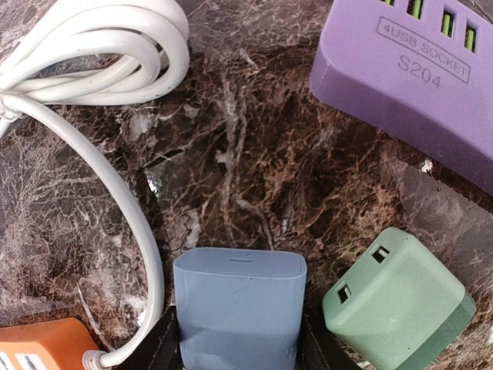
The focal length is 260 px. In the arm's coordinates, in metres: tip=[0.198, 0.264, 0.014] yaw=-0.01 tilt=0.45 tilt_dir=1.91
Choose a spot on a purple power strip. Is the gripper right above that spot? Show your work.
Purple power strip: pixel (389, 68)
Going straight down, the gripper lands at: (240, 320)
Offset right in the picture ≈ 0.046 m
Offset up in the picture ≈ 0.083 m
Picture right, in the arm's axes = (cos(yaw), sin(yaw)) = (cos(-0.01), sin(-0.01)) = (1.000, -0.010)
Picture up, in the arm's axes = (-sin(yaw), cos(yaw)) = (0.010, 1.000)
Move = offset right * picture right + offset up * picture up = 0.046 * (1.000, -0.010) + 0.083 * (0.010, 1.000) = (0.047, 0.083) m
Target = tip + move = (0.198, 0.264) + (0.047, 0.083) = (0.245, 0.347) m
Length of the move = sqrt(0.047^2 + 0.083^2) = 0.095 m
Lined up (within 0.02 m)? 0.095 >= 0.02, so no
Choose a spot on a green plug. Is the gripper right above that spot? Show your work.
Green plug: pixel (397, 307)
Going straight down, the gripper lands at: (240, 320)
Offset right in the picture ≈ 0.053 m
Offset up in the picture ≈ 0.015 m
Picture right, in the arm's axes = (cos(yaw), sin(yaw)) = (cos(-0.01), sin(-0.01)) = (1.000, -0.010)
Picture up, in the arm's axes = (-sin(yaw), cos(yaw)) = (0.010, 1.000)
Move = offset right * picture right + offset up * picture up = 0.053 * (1.000, -0.010) + 0.015 * (0.010, 1.000) = (0.053, 0.014) m
Target = tip + move = (0.198, 0.264) + (0.053, 0.014) = (0.251, 0.278) m
Length of the move = sqrt(0.053^2 + 0.014^2) = 0.055 m
Lined up (within 0.02 m)? 0.055 >= 0.02, so no
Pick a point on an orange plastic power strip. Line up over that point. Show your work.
Orange plastic power strip: pixel (54, 344)
Going straight down, the gripper lands at: (240, 320)
Offset right in the picture ≈ -0.090 m
Offset up in the picture ≈ -0.026 m
Picture right, in the arm's axes = (cos(yaw), sin(yaw)) = (cos(-0.01), sin(-0.01)) = (1.000, -0.010)
Picture up, in the arm's axes = (-sin(yaw), cos(yaw)) = (0.010, 1.000)
Move = offset right * picture right + offset up * picture up = -0.090 * (1.000, -0.010) + (-0.026) * (0.010, 1.000) = (-0.090, -0.025) m
Target = tip + move = (0.198, 0.264) + (-0.090, -0.025) = (0.108, 0.239) m
Length of the move = sqrt((-0.090)^2 + (-0.025)^2) = 0.093 m
Lined up to begin with (within 0.02 m)? 0.093 >= 0.02, so no
